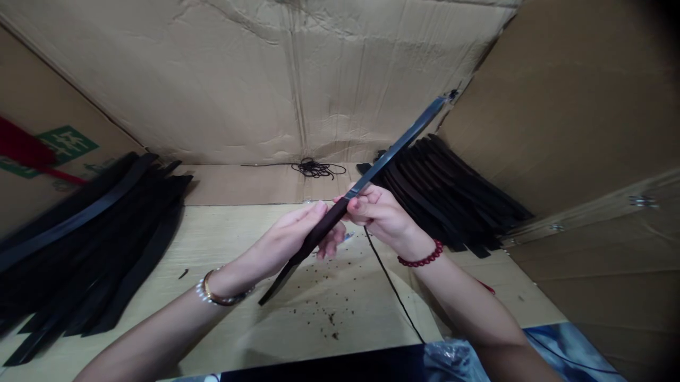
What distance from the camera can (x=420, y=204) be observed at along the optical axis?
38.8 centimetres

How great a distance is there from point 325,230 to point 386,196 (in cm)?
9.1

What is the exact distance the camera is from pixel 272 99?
16.11 inches

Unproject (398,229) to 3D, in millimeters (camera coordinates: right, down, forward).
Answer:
(68, 56, 186)

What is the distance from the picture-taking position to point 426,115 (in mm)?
152

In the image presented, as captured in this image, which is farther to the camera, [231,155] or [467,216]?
[231,155]

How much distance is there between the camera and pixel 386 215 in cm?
17.7

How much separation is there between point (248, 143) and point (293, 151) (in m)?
0.138

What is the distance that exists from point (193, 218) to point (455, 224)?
23.36 inches

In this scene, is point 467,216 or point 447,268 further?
point 467,216

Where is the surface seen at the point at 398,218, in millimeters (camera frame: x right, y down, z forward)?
(66, 38, 181)

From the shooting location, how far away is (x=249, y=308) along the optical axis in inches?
10.61

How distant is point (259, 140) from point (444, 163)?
0.529 meters

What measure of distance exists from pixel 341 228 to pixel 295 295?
220 mm

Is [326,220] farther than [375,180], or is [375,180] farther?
[375,180]

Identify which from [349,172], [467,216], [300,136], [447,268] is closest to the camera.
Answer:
[447,268]

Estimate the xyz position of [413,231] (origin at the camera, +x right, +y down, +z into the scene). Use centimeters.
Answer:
(8.8, 6.2, 19.4)

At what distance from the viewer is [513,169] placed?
0.339 m

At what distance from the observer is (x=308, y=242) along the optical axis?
0.567 feet

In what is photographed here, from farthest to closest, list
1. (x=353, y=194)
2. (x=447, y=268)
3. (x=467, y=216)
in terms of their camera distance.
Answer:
(x=467, y=216)
(x=447, y=268)
(x=353, y=194)

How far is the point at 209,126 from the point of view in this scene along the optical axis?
466 millimetres

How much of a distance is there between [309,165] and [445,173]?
0.406 metres

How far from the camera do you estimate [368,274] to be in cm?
32.0
